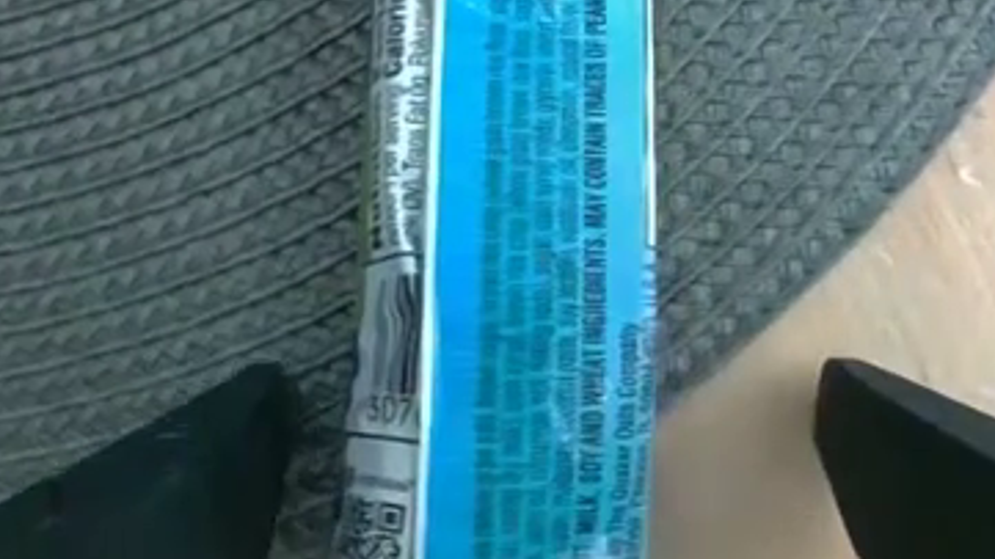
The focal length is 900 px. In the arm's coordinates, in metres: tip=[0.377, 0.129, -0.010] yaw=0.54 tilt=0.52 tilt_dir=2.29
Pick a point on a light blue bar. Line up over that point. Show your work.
Light blue bar: at (511, 238)
Going straight down, the gripper lands at: (582, 413)
Offset right in the picture ≈ -0.007 m
Offset up in the picture ≈ 0.018 m
Picture right, in the arm's axes = (cos(yaw), sin(yaw)) = (cos(0.54), sin(0.54)) = (0.858, 0.514)
Picture up, in the arm's axes = (-sin(yaw), cos(yaw)) = (-0.514, 0.858)
Move = offset right × picture right + offset up × picture up = -0.007 × (0.858, 0.514) + 0.018 × (-0.514, 0.858) = (-0.015, 0.012) m
Goal = tip + move = (0.377, 0.129) + (-0.015, 0.012) = (0.362, 0.141) m
Length of the move = √((-0.015)² + 0.012²) = 0.019 m
Lined up before moving (within 0.02 m)? 0.019 < 0.02, so yes
